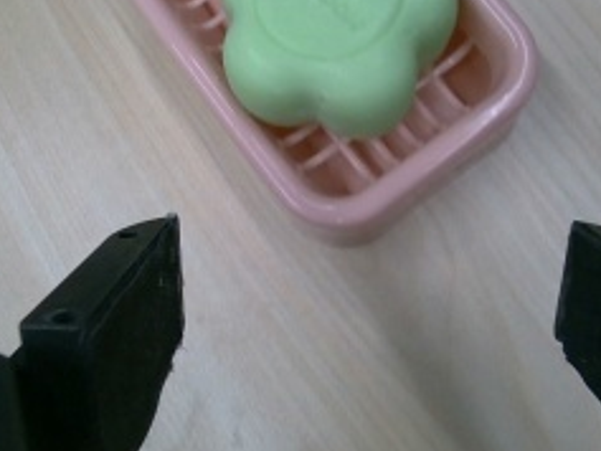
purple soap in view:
NO
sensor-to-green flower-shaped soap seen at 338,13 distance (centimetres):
14
